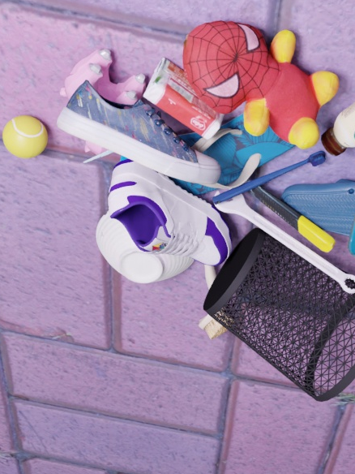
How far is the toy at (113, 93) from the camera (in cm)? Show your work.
Edge pixels: (139, 74), (86, 152)
Physical span across the view ≈ 13.8 cm
Apparent span = sqrt((139 - 86)^2 + (152 - 74)^2) = 94 px
Focal length ≈ 740 px
Distance = focal length * physical span / apparent span = 740 * 13.8 / 94 = 108.6 cm
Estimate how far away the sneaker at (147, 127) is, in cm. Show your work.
Edge pixels: (66, 104), (221, 170)
Physical span across the view ≈ 23.2 cm
Apparent span = sqrt((221 - 66)^2 + (170 - 104)^2) = 168 px
Distance = focal length * physical span / apparent span = 740 * 23.2 / 168 = 102.2 cm
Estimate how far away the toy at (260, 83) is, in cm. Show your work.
Edge pixels: (186, 38), (335, 95)
Physical span across the view ≈ 21.5 cm
Apparent span = sqrt((335 - 186)^2 + (95 - 38)^2) = 160 px
Distance = focal length * physical span / apparent span = 740 * 21.5 / 160 = 99.4 cm
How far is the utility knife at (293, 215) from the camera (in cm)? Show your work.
Edge pixels: (253, 188), (332, 248)
Physical span across the view ≈ 15.7 cm
Apparent span = sqrt((332 - 253)^2 + (248 - 188)^2) = 99 px
Distance = focal length * physical span / apparent span = 740 * 15.7 / 99 = 117.4 cm
